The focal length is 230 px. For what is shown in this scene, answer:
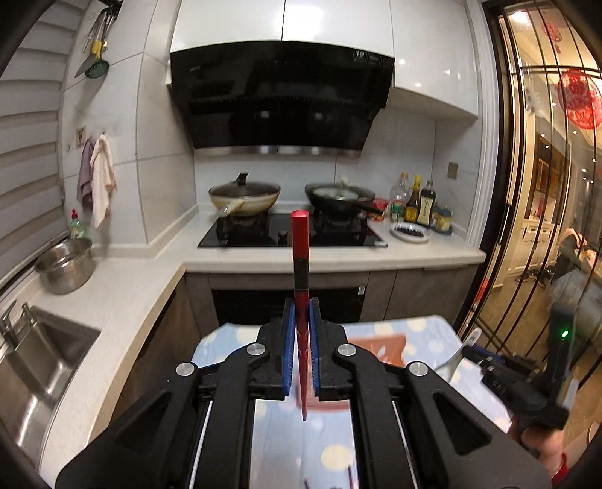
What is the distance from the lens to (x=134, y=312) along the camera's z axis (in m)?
0.461

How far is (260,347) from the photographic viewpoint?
7.6 centimetres

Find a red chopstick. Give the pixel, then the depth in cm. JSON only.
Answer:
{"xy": [300, 241], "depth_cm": 9.7}

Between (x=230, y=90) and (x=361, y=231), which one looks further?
(x=361, y=231)

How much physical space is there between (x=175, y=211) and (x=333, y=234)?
2.362ft

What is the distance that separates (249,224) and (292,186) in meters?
0.383

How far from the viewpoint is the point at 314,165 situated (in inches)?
47.71

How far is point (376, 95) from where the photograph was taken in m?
0.770

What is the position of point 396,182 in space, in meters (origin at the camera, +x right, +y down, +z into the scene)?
(0.573, -0.371, 1.290)

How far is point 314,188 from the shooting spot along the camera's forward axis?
1.003 m

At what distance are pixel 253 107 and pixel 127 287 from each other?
0.871m

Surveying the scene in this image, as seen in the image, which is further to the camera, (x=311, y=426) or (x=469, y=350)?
(x=311, y=426)

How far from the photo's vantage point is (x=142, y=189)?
2.109 ft

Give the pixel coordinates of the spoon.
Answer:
(452, 363)

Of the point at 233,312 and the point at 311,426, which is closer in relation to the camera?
the point at 311,426

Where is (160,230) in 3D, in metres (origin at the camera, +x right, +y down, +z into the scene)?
(-0.558, -0.053, 0.793)

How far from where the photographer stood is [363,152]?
120.5 centimetres

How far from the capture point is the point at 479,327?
0.908 meters

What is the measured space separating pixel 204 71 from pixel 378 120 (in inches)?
37.25

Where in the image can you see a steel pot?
[66,265]
